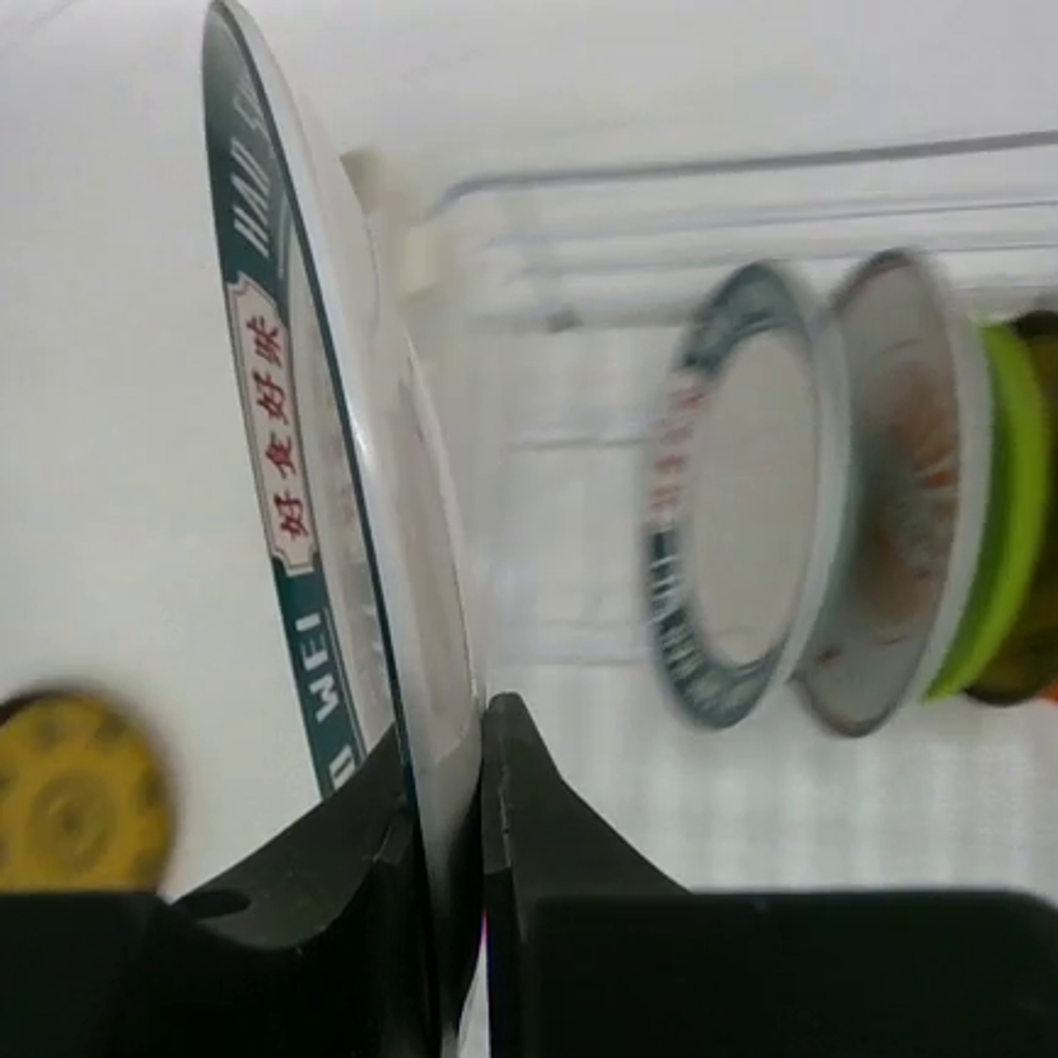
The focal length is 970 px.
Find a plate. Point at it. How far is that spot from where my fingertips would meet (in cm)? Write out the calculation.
Where the fingertips would meet: at (469, 713), depth ~ 14.9 cm
Plate: at (915, 350), depth ~ 33.4 cm
Forward = object depth - fingertip depth = 33.4 - 14.9 = 18.5 cm
Right of the fingertips ~ 14.8 cm
Down from the fingertips ~ -10.2 cm
Straight-line distance = sqrt(forward**2 + right**2 + down**2) = sqrt(18.5**2 + 14.8**2 + (-10.2)**2) = 25.8 cm
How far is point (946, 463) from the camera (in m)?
0.311
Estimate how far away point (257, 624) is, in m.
0.519
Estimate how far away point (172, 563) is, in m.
0.536
